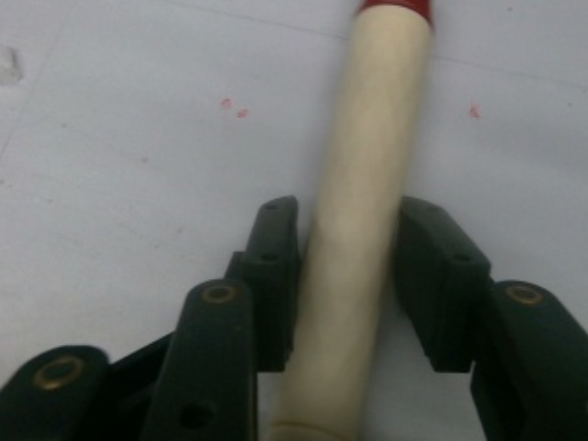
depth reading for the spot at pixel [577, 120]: 0.116m
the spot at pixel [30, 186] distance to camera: 0.120m
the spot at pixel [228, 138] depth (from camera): 0.121m
